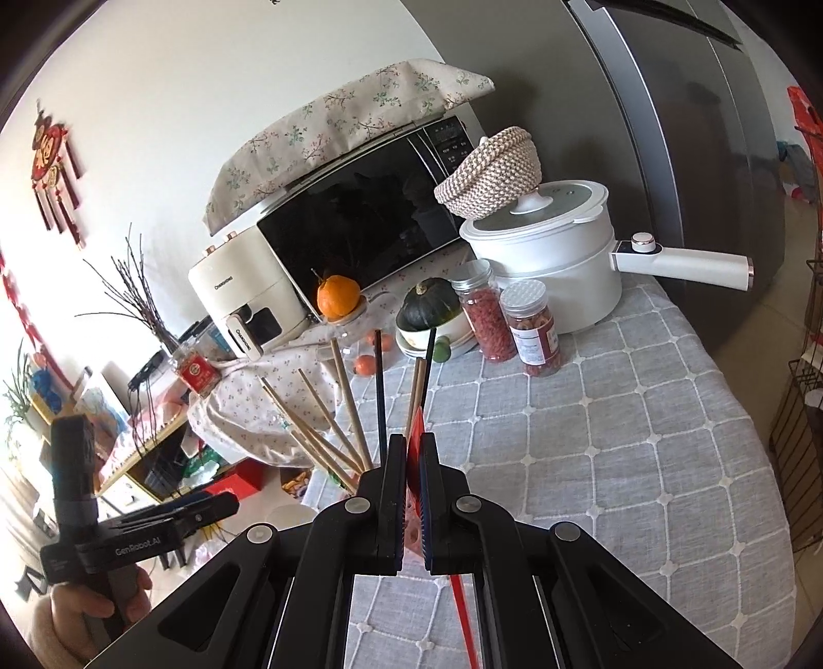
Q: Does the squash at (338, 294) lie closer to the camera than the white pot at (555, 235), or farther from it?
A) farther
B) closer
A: A
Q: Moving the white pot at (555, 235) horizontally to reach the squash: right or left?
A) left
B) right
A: A
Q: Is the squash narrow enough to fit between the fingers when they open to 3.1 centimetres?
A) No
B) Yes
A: A
